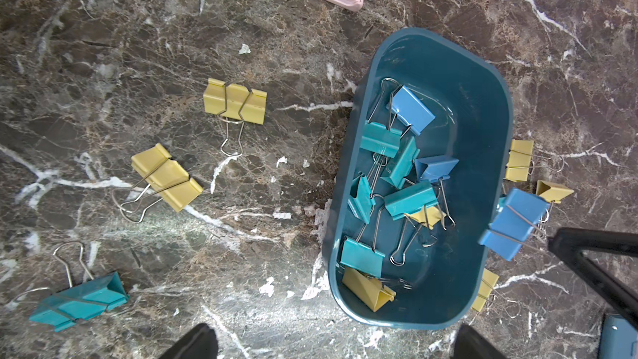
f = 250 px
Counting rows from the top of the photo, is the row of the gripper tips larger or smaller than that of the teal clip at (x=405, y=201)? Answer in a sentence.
The row number is larger for the gripper tips.
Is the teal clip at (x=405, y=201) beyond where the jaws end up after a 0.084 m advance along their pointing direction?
Yes.
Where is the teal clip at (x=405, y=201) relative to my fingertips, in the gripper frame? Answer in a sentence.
In the tool frame, the offset from the fingertips to the teal clip at (x=405, y=201) is 0.078 m right, 0.034 m down and 0.170 m forward.
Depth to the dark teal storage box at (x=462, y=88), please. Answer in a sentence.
The dark teal storage box at (x=462, y=88) sits about 0.267 m away.
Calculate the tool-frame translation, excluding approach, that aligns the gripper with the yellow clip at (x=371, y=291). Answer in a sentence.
The alignment correction needed for the yellow clip at (x=371, y=291) in the gripper's frame is 0.035 m right and 0.086 m down.
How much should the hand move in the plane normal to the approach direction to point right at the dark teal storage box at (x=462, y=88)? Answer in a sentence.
In the tool frame, pointing the fingers straight at the dark teal storage box at (x=462, y=88) calls for a shift of 0.141 m right and 0.065 m up.
